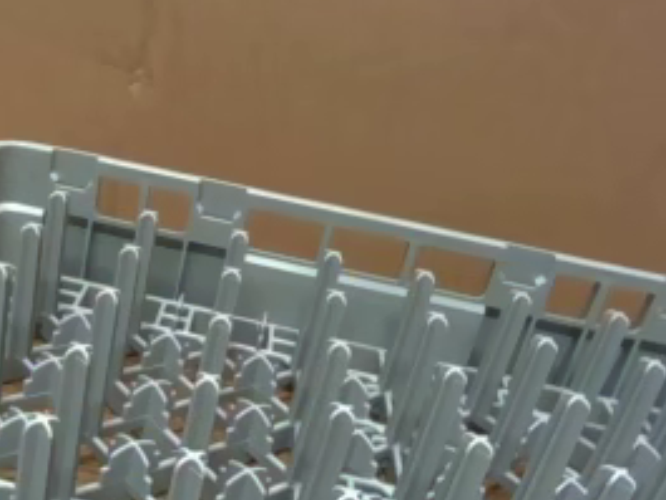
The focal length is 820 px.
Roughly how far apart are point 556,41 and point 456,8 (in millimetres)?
65

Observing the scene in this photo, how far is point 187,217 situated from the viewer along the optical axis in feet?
1.625

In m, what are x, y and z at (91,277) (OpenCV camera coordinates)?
(-0.154, 0.018, 0.506)

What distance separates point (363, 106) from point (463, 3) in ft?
0.287

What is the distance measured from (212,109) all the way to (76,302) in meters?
0.175

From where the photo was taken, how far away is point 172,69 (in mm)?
566

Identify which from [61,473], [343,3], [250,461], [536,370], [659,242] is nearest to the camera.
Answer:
[61,473]

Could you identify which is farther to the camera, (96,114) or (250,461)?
(96,114)

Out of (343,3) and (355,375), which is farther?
(343,3)

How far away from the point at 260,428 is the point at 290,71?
0.260m

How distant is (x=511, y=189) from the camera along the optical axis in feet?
1.925

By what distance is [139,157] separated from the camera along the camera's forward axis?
0.586 metres

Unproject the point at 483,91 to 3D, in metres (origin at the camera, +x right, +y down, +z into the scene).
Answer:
(0.093, -0.102, 0.566)

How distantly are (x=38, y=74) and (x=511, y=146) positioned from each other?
330 millimetres

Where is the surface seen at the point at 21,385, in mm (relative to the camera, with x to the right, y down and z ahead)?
(-166, 73, 414)

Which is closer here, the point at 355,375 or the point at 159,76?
the point at 355,375

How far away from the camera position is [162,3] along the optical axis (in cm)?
55.1

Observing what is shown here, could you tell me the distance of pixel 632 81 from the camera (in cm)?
56.4

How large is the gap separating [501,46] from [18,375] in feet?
1.192

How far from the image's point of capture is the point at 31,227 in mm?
445

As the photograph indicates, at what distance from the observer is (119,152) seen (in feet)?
1.919

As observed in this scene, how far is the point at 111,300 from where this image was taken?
416 millimetres

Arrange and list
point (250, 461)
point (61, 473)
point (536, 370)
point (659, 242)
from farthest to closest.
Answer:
point (659, 242), point (536, 370), point (250, 461), point (61, 473)
